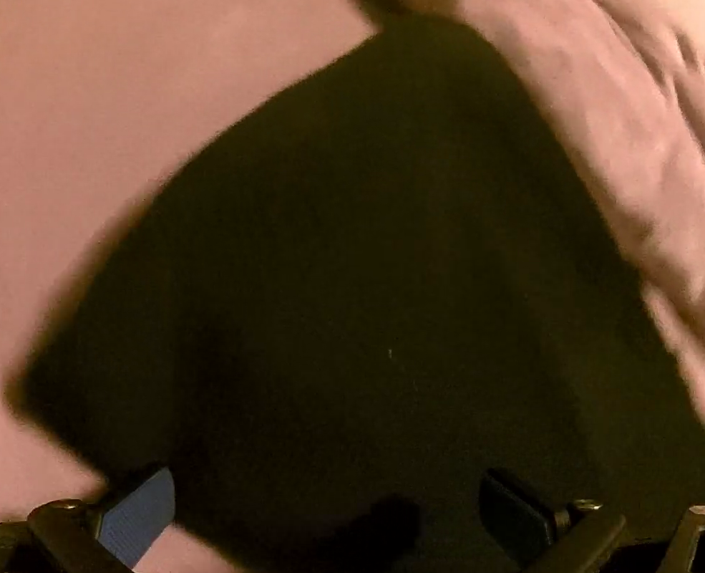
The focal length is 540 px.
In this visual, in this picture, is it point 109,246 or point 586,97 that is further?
point 586,97

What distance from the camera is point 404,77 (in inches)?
9.81

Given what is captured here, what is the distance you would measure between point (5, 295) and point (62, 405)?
0.134ft

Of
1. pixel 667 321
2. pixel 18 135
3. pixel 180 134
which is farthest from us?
pixel 667 321

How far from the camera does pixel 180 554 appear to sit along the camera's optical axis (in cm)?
14.4

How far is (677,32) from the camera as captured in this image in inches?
23.68

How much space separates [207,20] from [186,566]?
26.2cm

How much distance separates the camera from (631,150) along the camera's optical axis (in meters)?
0.39

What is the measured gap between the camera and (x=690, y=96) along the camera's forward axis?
59.6 centimetres

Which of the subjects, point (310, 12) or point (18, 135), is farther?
point (310, 12)

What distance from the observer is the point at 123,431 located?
14.6 cm

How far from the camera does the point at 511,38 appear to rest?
340 millimetres

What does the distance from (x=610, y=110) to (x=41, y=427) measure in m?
0.42

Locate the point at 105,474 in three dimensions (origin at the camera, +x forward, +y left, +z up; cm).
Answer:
(14.1, 7.4, -5.5)

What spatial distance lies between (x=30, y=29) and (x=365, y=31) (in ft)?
0.75

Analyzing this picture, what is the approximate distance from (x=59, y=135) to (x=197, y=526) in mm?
152

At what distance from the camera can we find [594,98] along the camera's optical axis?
0.37 m

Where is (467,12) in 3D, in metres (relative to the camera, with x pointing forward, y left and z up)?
(0.331, -0.080, 0.191)

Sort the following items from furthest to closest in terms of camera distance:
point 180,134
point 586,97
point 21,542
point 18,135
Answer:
point 586,97 > point 180,134 > point 18,135 > point 21,542

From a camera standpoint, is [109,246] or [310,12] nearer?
[109,246]

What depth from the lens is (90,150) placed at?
18.6cm

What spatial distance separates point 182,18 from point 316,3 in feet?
0.38

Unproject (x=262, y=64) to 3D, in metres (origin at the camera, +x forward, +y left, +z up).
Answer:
(0.268, 0.047, 0.121)
